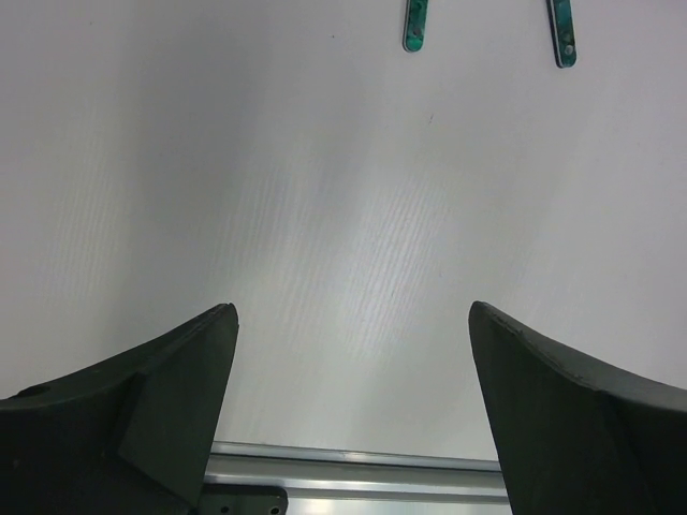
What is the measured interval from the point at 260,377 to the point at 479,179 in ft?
0.728

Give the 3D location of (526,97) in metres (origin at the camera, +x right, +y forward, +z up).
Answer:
(0.131, 0.306, 0.119)

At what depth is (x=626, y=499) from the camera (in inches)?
2.62

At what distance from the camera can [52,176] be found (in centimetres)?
24.7

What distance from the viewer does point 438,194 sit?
31.0 cm

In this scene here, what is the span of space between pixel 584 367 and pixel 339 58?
0.797 ft

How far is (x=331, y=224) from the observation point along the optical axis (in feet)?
0.972

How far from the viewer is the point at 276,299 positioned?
30.2 cm

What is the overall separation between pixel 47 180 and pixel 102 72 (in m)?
0.072

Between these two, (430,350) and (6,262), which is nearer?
(6,262)

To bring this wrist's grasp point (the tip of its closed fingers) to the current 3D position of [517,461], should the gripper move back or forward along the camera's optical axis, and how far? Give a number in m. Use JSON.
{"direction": "back", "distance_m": 0.045}

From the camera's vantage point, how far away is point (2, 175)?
0.790 feet

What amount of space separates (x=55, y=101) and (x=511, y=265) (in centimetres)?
33.3

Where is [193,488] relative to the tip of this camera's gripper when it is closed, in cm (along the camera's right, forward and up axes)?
(-4.2, -4.0, -4.2)

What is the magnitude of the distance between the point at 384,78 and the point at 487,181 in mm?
109

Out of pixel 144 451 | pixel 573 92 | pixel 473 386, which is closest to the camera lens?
pixel 144 451

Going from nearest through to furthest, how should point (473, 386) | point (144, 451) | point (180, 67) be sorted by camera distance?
point (144, 451), point (180, 67), point (473, 386)

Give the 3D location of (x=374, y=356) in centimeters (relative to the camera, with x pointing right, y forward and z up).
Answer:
(2.0, 33.4, -7.8)

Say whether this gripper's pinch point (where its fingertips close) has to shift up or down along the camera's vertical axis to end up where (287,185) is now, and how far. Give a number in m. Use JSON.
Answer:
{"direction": "up", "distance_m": 0.068}

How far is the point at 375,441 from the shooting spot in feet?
1.174

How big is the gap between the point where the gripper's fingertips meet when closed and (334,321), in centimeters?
17.1

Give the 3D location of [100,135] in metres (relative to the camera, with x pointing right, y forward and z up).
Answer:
(-0.148, 0.247, 0.073)

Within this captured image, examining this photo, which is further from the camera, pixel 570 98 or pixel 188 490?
pixel 570 98

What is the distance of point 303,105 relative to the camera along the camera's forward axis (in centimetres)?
27.1

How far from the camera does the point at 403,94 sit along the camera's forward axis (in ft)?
0.932

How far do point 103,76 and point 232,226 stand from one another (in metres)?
0.113
